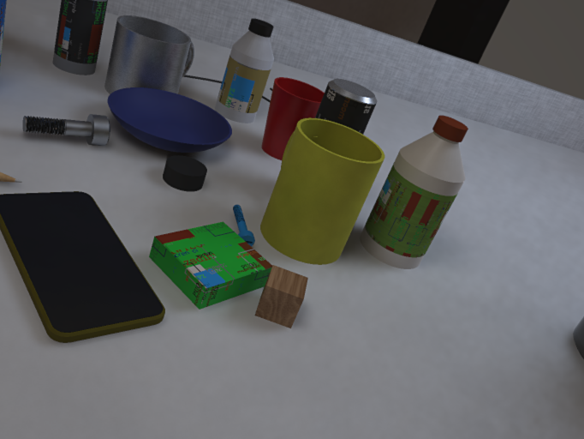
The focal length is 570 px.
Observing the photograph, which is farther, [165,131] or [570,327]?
[165,131]

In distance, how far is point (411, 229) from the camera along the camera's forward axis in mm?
549

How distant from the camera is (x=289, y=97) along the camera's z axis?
2.150 ft

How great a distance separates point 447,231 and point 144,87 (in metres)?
0.403

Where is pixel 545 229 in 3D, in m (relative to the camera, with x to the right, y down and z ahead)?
(0.362, 0.014, 0.809)

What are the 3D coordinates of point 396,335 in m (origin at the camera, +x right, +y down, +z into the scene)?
(0.087, 0.096, 0.474)

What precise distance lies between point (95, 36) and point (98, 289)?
1.403 ft

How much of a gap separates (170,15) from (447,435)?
34.13 inches

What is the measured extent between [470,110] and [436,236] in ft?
2.146

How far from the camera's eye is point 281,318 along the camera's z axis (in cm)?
43.4

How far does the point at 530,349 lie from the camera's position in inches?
20.68

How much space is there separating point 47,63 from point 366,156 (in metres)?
0.436

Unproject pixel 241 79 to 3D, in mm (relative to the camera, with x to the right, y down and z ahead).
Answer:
(-64, -180, 732)

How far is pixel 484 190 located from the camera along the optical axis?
86.3cm

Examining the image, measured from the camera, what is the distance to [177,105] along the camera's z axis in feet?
2.265

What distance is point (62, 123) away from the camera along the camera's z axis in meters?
0.549

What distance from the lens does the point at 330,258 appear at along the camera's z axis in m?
0.530

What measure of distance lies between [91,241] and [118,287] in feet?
0.179

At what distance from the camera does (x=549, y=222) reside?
84.0 cm
